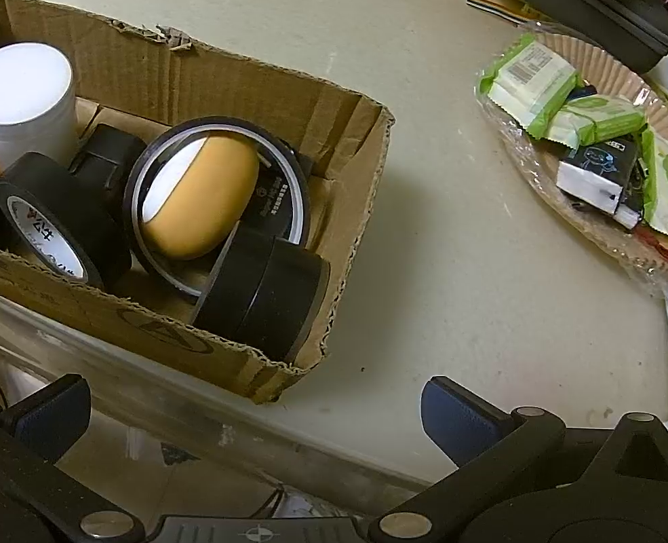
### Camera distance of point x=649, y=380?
Roughly 31.4 centimetres

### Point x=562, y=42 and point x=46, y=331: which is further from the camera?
Point x=562, y=42

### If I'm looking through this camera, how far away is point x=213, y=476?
Roughly 49.6 centimetres

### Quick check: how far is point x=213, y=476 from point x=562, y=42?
Roughly 54.5 centimetres

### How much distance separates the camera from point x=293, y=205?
Roughly 23.8 centimetres

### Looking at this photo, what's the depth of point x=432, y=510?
Roughly 6.4 centimetres

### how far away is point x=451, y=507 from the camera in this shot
Roughly 6.5 centimetres

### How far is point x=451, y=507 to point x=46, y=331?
Roughly 22.5 centimetres

